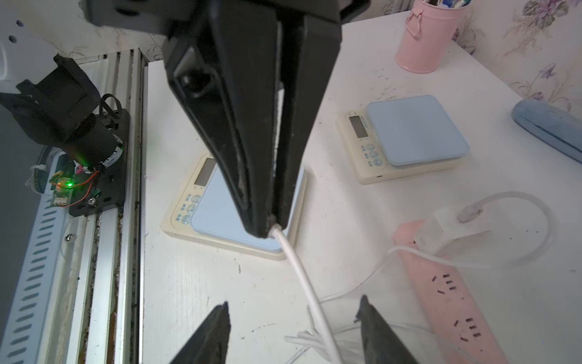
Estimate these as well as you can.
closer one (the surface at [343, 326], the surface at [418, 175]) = surface at [343, 326]
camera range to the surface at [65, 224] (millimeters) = 327
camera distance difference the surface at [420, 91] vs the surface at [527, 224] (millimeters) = 148
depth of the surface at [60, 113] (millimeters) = 280
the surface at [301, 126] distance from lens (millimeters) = 94
